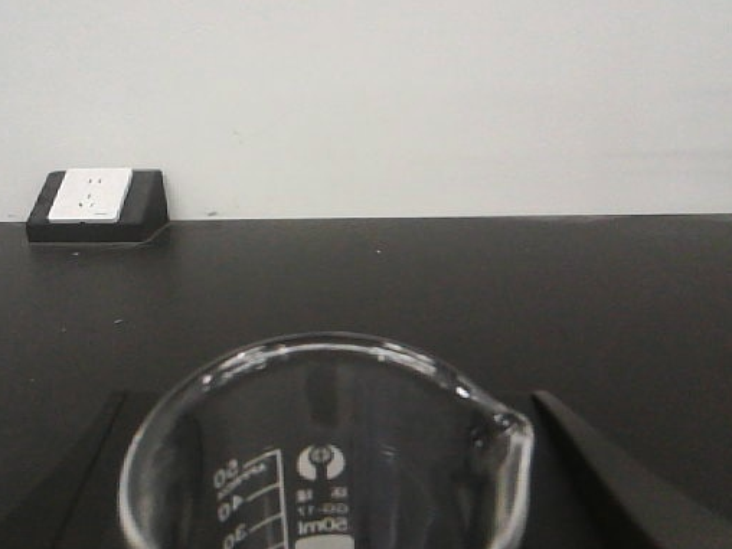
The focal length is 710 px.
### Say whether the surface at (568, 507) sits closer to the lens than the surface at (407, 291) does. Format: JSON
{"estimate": true}

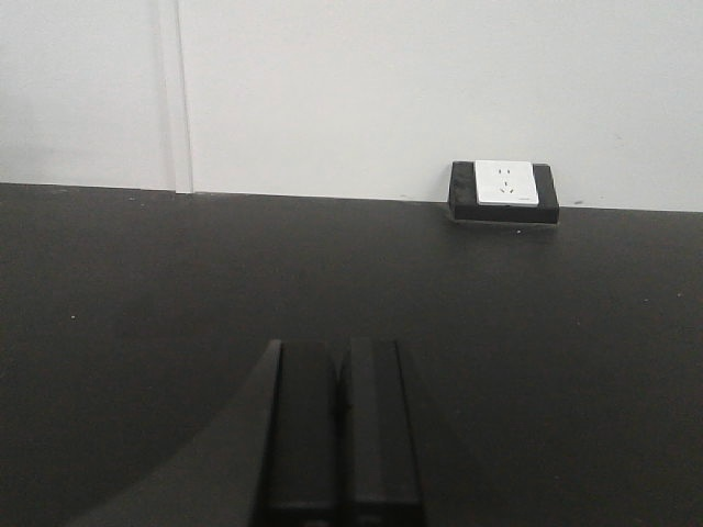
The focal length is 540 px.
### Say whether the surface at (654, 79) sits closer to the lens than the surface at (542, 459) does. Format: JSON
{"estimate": false}

